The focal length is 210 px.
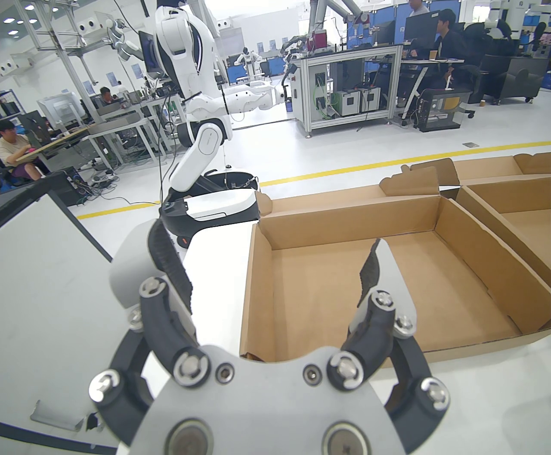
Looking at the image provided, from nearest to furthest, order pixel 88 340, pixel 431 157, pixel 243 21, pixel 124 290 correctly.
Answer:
pixel 124 290
pixel 88 340
pixel 431 157
pixel 243 21

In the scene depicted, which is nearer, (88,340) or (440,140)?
(88,340)

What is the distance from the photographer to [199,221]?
130.5 cm

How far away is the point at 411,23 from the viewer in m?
2.239

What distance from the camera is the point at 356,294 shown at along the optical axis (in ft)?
0.944

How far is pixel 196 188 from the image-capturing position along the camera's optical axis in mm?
1436

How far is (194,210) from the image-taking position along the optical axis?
1294mm

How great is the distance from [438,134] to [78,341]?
11.268 feet

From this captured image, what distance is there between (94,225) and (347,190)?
259.8cm

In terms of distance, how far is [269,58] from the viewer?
14.429 ft

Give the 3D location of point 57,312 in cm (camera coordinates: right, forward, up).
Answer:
(-40.3, 36.1, -15.6)

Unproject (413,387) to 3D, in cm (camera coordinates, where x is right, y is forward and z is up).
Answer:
(4.7, 6.3, -5.1)

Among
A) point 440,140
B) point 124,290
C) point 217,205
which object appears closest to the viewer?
point 124,290

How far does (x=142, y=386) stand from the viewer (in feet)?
0.226

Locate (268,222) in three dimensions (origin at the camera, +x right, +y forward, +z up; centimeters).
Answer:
(0.1, 36.6, 1.4)

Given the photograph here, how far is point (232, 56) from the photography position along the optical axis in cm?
439.6

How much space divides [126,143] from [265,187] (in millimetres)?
3365

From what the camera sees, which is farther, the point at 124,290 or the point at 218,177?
the point at 218,177

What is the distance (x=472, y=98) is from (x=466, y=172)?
4063 mm

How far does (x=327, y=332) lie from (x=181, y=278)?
21.5 cm

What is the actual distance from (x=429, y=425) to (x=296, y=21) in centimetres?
588.8

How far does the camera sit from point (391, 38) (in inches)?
100.72

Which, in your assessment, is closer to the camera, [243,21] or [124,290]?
[124,290]
